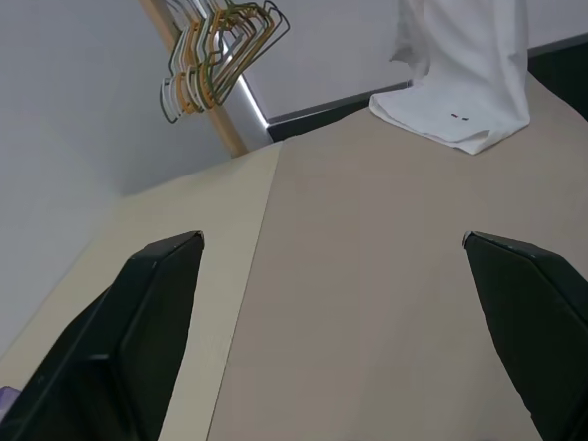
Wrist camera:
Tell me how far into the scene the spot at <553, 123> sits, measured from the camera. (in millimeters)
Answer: The depth is 443 millimeters.
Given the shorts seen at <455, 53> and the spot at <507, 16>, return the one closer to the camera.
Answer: The closer one is the spot at <507, 16>.
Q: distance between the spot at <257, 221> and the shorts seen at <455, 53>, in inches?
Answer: Looks like 15.3 inches.
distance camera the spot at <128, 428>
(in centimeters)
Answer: Roughly 6.7 centimeters from the viewpoint.
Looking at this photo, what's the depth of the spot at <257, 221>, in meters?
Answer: The spot at <257, 221> sits about 0.555 meters away.
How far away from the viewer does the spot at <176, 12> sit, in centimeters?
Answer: That's 68.2 centimeters.
